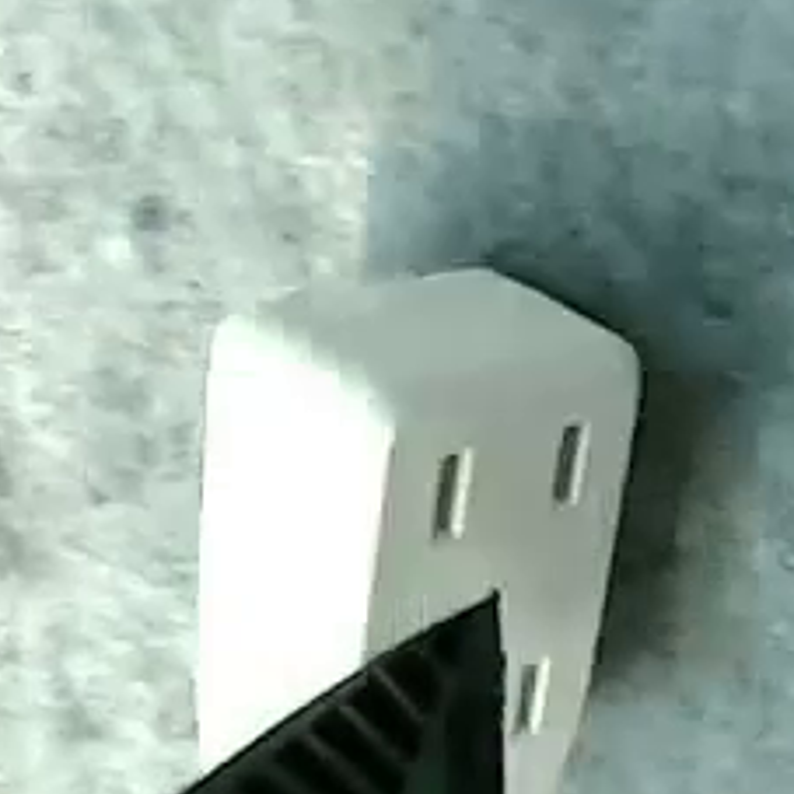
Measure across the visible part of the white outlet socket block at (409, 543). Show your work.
Physical size ≈ 3.5 cm
Endpoints: (200, 506), (607, 578)
Size in pixels = √((607 - 200)² + (578 - 506)²) = 413 px
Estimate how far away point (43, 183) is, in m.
0.134
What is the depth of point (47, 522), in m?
0.149
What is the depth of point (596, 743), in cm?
15.4
